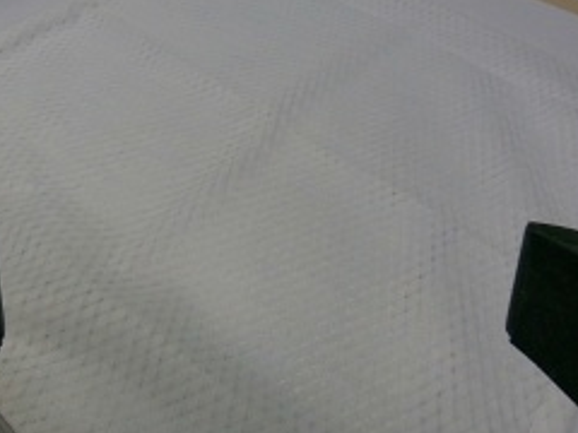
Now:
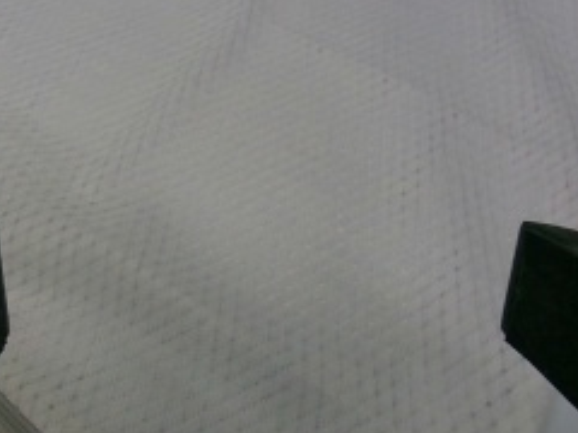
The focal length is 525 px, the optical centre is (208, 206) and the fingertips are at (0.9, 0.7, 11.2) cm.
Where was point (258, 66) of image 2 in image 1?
[281, 170]
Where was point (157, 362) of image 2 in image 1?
out of view
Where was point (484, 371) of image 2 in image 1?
out of view
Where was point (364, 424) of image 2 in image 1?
out of view
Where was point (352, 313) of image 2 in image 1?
[357, 404]
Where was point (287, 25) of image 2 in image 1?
[309, 136]
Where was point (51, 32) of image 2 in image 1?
[100, 123]
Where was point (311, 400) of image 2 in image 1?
out of view
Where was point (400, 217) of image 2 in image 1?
[403, 318]
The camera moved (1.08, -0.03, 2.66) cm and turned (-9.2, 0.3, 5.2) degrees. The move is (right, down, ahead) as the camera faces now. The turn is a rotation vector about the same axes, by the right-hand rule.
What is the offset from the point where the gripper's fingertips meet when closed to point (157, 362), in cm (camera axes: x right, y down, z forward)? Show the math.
Match in image 1: out of view, so can't triangulate
Depth ≈ 18.6 cm
Right of the camera = (x - centre x) × depth / focal length = (157 - 208) × 18.6 / 525 = -1.8 cm
Down from the camera = (y - centre y) × depth / focal length = (362 - 206) × 18.6 / 525 = 5.5 cm
From the fingertips = (right, down, depth) - fingertips = (-1.8, 5.5, 18.6) - (0.9, 0.7, 11.2) = (-2.7, 4.8, 7.4) cm
Between the fingers? no
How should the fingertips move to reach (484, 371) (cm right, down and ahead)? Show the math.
Match in image 1: out of view, so can't triangulate
Depth ≈ 18.5 cm
Right of the camera = (x - centre x) × depth / focal length = (484 - 208) × 18.5 / 525 = 9.7 cm
Down from the camera = (y - centre y) × depth / focal length = (371 - 206) × 18.5 / 525 = 5.8 cm
From the fingertips = (right, down, depth) - fingertips = (9.7, 5.8, 18.5) - (0.9, 0.7, 11.2) = (8.8, 5.1, 7.3) cm
Between the fingers? no
